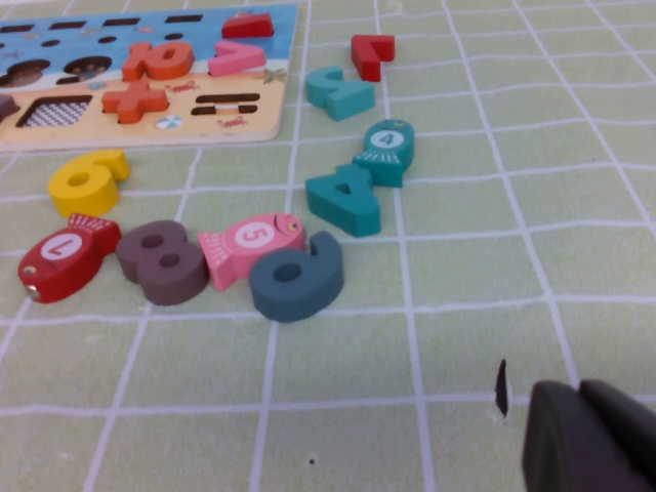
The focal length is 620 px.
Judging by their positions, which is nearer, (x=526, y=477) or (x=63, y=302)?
(x=526, y=477)

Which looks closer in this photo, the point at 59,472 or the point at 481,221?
the point at 59,472

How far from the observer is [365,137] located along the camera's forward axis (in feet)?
0.945

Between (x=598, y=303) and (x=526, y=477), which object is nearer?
(x=526, y=477)

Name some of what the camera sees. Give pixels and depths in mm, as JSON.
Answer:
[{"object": "long board", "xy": [145, 62], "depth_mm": 364}]

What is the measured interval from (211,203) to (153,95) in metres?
0.093

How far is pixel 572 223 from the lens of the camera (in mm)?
250

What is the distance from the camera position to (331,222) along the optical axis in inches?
10.20

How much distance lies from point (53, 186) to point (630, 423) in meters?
0.249

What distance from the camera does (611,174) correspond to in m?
0.274

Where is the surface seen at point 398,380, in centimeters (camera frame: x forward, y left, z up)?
(19.7, -2.5, -4.1)

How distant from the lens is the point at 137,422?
0.191m

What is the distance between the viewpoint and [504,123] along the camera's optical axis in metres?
0.312

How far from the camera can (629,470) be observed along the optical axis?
0.083 meters

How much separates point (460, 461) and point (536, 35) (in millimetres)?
304

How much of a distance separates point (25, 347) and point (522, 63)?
29.9 cm

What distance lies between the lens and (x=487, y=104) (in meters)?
0.328

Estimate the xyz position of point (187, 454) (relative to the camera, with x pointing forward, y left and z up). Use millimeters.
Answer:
(182, 39, -59)
